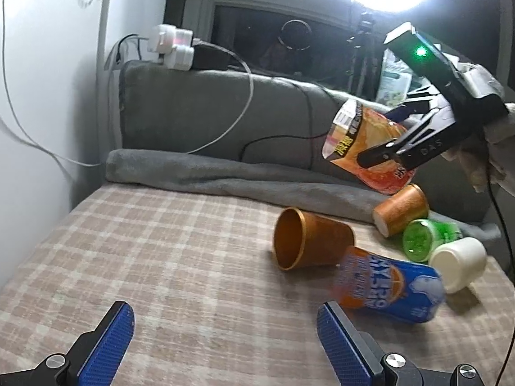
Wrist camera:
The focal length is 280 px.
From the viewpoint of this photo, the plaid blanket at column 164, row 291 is 10.4in away.
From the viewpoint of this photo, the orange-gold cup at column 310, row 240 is 11.0in away.
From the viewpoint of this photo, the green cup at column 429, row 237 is 12.9in away.
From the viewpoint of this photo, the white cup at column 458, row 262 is 10.6in away.
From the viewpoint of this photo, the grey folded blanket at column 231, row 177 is 17.7in away.
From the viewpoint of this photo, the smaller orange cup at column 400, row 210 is 14.7in away.
